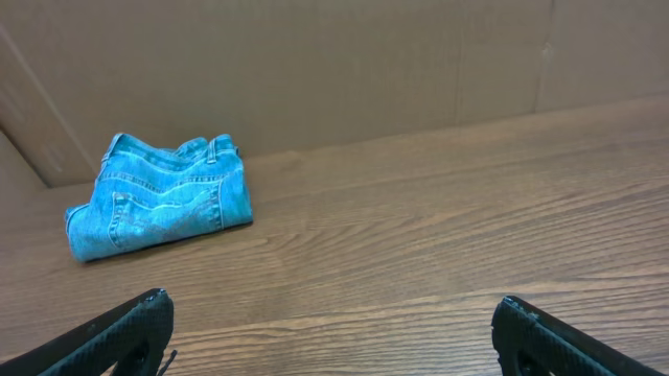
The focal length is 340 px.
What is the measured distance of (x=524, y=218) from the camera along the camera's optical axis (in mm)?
365

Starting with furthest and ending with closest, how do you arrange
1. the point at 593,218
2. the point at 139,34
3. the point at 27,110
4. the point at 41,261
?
the point at 27,110 → the point at 139,34 → the point at 41,261 → the point at 593,218

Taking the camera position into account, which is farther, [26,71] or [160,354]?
[26,71]

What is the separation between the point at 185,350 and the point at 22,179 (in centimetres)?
54.5

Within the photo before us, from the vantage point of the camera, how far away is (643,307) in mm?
257

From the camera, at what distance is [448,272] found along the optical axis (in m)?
0.32

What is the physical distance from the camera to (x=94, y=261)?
16.34 inches

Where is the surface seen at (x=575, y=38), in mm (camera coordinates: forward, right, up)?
(545, 390, 245)

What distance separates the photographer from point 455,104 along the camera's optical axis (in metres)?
0.59

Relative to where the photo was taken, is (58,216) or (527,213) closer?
(527,213)

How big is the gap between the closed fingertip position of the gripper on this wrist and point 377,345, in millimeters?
194

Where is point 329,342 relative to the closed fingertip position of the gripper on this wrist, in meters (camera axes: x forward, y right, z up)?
(0.178, -0.003, -0.090)

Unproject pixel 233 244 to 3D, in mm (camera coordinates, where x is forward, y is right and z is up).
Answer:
(402, -120, -66)

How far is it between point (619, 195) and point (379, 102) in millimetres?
351

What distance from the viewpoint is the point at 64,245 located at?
0.46 m

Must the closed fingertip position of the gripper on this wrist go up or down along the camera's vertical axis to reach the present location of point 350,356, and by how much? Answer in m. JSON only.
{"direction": "down", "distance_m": 0.095}

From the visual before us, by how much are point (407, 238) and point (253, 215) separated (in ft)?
0.67

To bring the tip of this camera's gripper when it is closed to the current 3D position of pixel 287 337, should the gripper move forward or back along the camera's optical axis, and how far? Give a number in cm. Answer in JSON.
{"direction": "forward", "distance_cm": 18.7}

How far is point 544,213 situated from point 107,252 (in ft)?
1.64

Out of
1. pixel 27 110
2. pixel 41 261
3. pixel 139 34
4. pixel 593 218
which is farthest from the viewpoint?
pixel 27 110

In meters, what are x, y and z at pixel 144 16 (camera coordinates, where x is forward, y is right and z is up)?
(0.482, -0.273, 0.248)

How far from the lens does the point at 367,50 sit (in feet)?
1.74

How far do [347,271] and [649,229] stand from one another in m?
0.29

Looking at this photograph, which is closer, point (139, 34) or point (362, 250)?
point (362, 250)

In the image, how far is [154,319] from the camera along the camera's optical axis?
0.283ft

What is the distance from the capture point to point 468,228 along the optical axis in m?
0.36

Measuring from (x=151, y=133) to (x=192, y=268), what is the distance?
31.8 cm
